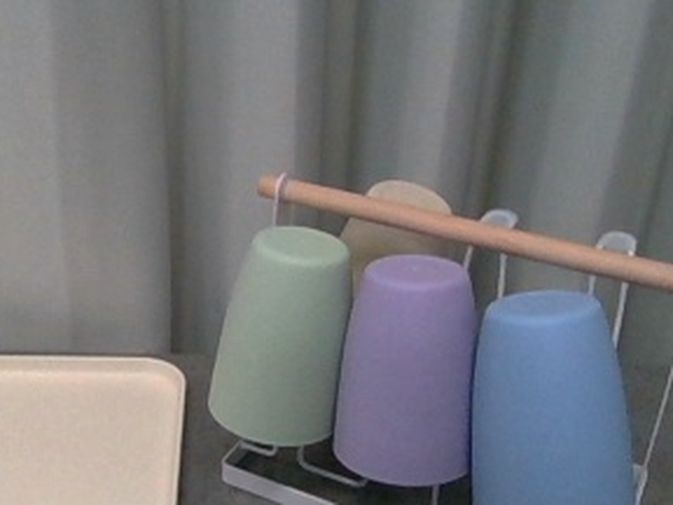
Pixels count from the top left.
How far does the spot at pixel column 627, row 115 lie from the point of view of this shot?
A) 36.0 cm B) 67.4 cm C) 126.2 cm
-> B)
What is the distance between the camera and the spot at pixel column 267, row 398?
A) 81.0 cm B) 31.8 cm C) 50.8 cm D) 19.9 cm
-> C)
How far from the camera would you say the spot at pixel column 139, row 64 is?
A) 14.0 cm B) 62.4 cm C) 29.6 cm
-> B)
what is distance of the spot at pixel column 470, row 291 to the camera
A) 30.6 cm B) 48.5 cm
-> B)
